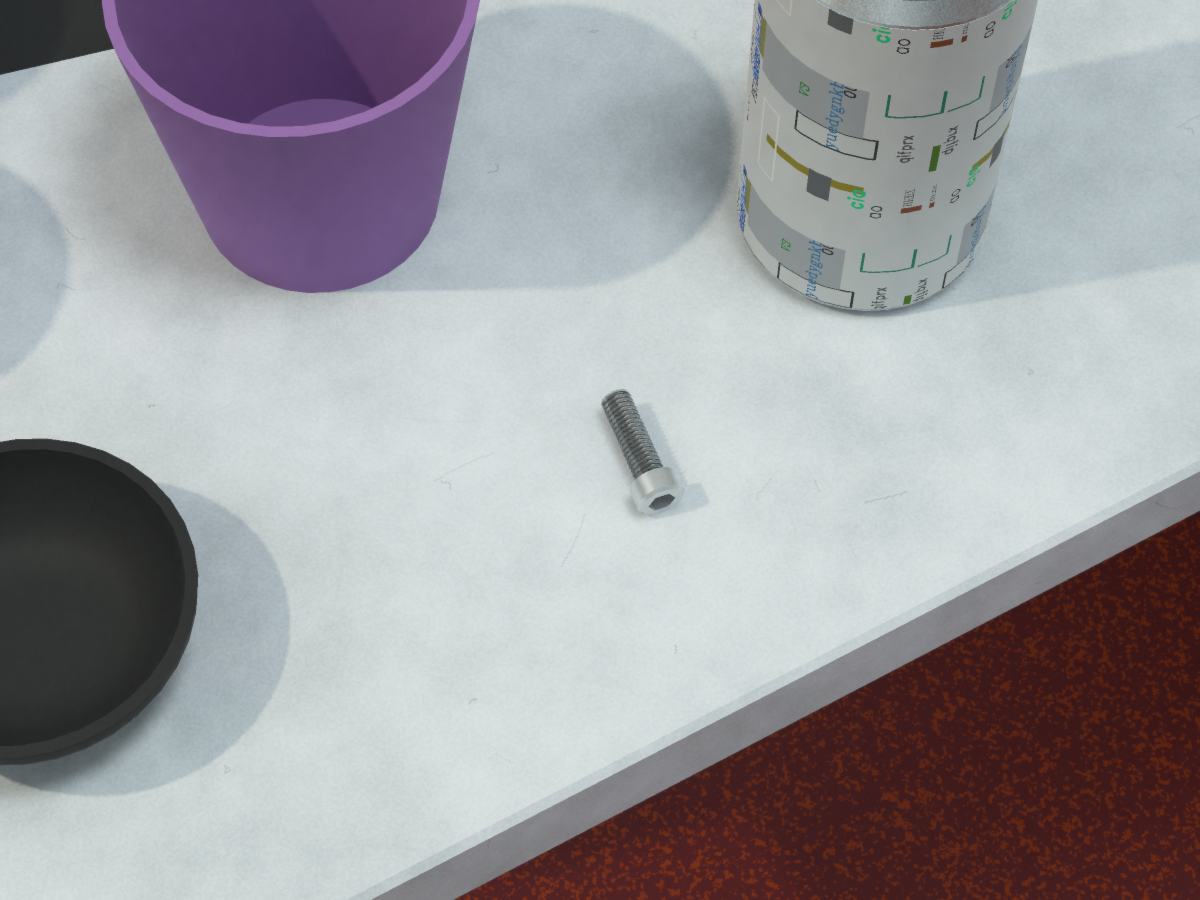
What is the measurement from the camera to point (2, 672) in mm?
645

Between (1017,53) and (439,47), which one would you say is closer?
(1017,53)

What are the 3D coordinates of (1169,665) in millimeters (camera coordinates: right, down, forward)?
(308, 116, 1466)

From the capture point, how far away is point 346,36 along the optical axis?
714 mm

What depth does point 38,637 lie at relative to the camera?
650 mm

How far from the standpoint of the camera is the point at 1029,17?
0.625m

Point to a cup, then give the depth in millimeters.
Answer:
(303, 73), 725 millimeters

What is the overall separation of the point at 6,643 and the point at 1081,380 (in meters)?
0.276

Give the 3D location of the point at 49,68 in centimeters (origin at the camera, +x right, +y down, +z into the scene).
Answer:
(-15.1, -10.4, 74.2)

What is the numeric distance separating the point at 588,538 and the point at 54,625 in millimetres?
131

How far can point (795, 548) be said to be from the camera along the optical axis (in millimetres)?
668

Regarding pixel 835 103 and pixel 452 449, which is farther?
pixel 452 449

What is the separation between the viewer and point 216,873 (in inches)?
24.56

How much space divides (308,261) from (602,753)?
0.487 feet

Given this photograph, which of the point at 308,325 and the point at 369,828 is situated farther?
the point at 308,325

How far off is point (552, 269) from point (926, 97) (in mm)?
128

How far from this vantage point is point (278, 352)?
2.283ft

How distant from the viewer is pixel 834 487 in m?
0.677
